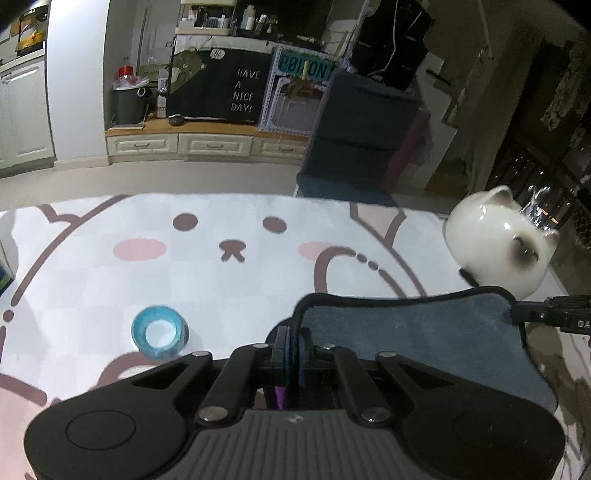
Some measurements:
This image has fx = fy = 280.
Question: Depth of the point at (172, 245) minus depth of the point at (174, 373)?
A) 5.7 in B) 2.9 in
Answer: A) 5.7 in

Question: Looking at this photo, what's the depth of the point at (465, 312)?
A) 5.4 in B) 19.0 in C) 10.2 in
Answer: C) 10.2 in

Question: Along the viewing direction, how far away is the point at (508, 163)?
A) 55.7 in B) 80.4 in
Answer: B) 80.4 in

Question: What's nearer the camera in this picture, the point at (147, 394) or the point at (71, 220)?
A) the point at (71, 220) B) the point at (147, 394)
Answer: B) the point at (147, 394)

